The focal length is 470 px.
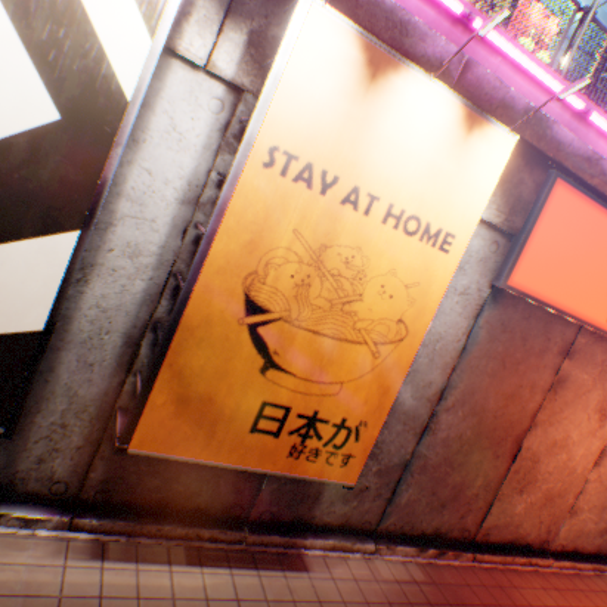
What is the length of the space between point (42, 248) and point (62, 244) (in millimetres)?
149

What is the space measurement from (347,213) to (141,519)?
162 inches

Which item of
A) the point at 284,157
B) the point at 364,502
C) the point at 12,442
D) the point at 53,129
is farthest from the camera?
the point at 364,502

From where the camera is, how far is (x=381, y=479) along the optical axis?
6.73m

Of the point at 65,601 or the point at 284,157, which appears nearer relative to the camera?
the point at 284,157

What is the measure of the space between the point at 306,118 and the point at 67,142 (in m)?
1.94

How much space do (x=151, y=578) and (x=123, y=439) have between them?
1.63 meters

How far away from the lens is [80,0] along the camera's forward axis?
10.9 feet

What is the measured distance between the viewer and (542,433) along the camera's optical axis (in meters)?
7.66

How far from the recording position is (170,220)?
4681 mm

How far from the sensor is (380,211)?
4652 mm

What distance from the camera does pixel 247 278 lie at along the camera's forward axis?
14.5 ft

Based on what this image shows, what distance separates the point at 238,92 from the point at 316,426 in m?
3.53

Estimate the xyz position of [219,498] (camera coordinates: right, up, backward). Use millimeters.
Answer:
(-1000, -2324, -5892)

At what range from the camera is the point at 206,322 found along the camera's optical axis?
174 inches

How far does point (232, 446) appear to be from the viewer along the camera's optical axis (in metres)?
4.94

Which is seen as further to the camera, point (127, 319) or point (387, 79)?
point (127, 319)

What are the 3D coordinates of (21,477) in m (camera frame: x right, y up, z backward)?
(-2.83, -1.74, -5.02)

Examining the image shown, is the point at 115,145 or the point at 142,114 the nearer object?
the point at 115,145

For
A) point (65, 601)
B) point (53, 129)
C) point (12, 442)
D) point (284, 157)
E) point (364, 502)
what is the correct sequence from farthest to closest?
point (364, 502), point (12, 442), point (65, 601), point (284, 157), point (53, 129)

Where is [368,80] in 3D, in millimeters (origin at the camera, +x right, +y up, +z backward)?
(598, 2052, -4192)

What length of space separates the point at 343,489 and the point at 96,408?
338cm

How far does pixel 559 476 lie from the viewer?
26.6 feet
